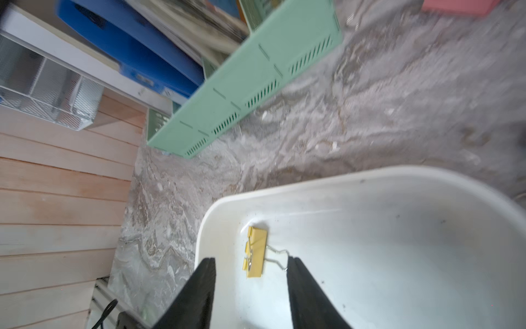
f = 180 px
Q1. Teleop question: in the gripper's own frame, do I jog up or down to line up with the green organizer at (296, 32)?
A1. Move the gripper up.

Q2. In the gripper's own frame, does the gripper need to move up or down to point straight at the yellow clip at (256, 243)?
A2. Shift down.

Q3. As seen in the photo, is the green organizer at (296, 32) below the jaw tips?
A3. No.

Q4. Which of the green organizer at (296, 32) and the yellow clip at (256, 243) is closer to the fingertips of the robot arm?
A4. The closer one is the yellow clip.

